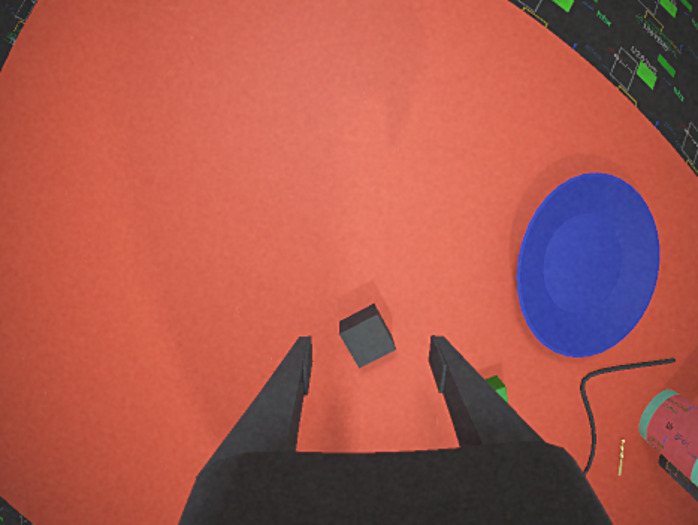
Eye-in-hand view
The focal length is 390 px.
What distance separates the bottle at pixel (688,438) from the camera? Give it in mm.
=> 245
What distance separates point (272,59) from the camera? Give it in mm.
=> 266
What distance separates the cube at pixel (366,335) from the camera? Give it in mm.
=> 269
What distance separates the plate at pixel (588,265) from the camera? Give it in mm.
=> 289
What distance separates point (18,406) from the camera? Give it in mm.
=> 317
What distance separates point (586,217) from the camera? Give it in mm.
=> 282
